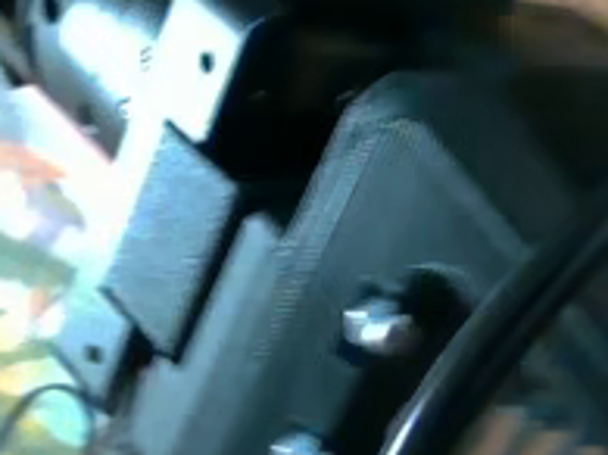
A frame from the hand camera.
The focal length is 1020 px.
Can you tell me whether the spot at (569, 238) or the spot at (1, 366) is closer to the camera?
The spot at (569, 238) sits closer.

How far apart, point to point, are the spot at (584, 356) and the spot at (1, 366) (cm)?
129.7 cm or so.

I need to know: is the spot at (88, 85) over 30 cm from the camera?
nope

